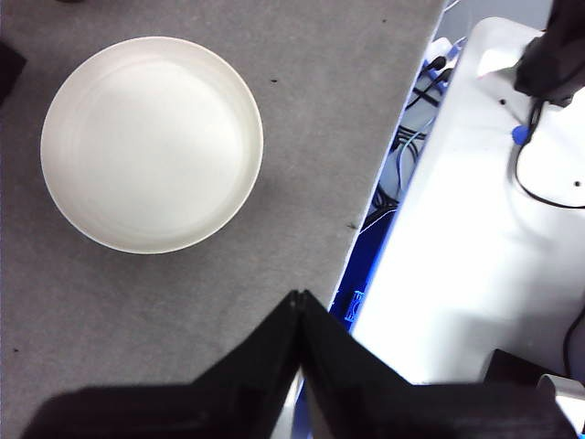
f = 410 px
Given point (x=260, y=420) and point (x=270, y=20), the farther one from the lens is point (x=270, y=20).
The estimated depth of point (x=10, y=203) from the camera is 0.398 m.
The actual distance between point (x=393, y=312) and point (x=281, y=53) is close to 0.270 m.
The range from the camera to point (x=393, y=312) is 0.381 m.
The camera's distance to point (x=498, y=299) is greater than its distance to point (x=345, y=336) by 0.282 m.
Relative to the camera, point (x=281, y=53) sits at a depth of 0.409 m.
